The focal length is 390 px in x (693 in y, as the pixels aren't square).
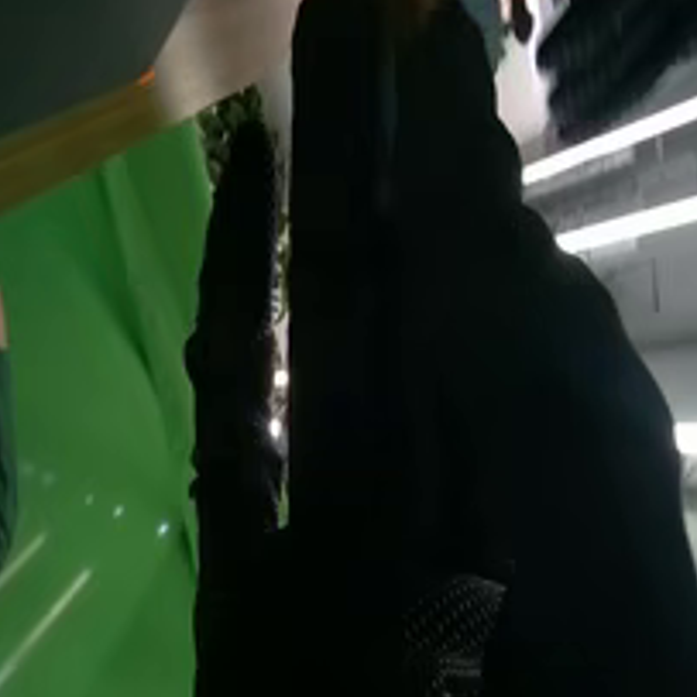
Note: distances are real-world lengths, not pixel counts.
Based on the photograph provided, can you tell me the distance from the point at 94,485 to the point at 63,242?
399 mm

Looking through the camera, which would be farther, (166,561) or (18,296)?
(166,561)

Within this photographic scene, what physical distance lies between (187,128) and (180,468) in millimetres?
660

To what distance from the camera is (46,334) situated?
103.5 cm

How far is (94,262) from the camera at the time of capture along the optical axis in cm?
115.0

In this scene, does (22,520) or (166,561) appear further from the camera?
(166,561)

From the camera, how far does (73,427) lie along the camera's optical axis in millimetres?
1075

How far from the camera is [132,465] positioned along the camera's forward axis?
1.206 metres

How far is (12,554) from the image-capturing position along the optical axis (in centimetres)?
95.7

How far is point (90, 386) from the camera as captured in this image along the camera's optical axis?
1.115 metres

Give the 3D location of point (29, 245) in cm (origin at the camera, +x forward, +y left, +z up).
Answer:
(101.8, 84.4, 15.4)

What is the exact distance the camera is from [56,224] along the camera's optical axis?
3.527 ft

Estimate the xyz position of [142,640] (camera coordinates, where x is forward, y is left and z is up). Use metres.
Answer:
(1.228, 0.650, -0.518)

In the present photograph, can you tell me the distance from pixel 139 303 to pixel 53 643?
1.893ft

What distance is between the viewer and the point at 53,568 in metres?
1.027

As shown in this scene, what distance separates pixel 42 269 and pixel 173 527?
58.6cm

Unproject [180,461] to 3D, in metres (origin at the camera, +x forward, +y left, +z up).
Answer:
(1.343, 0.581, -0.220)

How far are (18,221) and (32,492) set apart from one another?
15.68 inches

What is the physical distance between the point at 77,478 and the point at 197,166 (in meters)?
0.663

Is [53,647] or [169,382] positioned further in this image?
[169,382]

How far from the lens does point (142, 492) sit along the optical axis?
1229 mm
